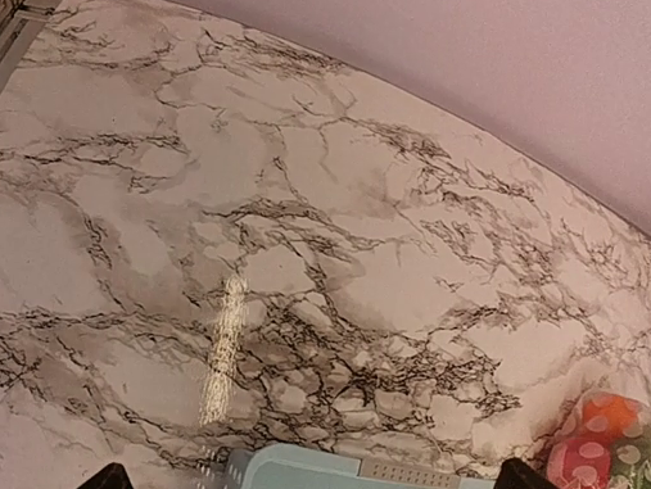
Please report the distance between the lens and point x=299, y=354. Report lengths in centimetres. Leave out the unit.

32.0

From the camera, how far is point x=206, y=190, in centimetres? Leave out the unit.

32.9

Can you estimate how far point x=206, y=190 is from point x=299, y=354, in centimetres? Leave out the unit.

14.6

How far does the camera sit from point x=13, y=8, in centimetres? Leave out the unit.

31.5

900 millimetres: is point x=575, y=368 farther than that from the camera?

no

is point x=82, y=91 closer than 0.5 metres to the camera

yes

